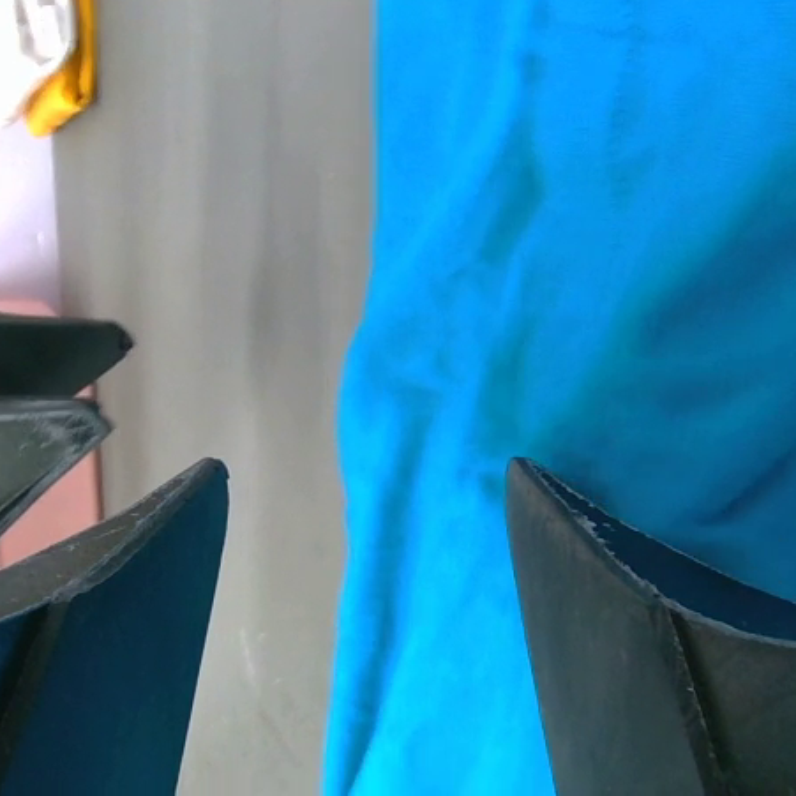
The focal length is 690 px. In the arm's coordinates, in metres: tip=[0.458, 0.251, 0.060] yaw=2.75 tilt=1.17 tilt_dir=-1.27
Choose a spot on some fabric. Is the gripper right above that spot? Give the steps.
Fabric: at (659, 247)
Spot straight below the gripper: (457, 459)
Error right in the picture: about 0.056 m
Error up in the picture: about 0.045 m
Picture right, in the arm's axes = (cos(yaw), sin(yaw)) = (cos(2.75), sin(2.75)) = (-0.924, 0.382)
Picture up, in the arm's axes = (-sin(yaw), cos(yaw)) = (-0.382, -0.924)
Move = error right * picture right + error up * picture up = 0.056 * (-0.924, 0.382) + 0.045 * (-0.382, -0.924) = (-0.069, -0.020) m
New position = tip + move = (0.458, 0.251) + (-0.069, -0.020) = (0.389, 0.231) m
Length of the move = sqrt((-0.069)^2 + (-0.020)^2) = 0.072 m
Lined up (within 0.02 m)? 0.072 >= 0.02, so no
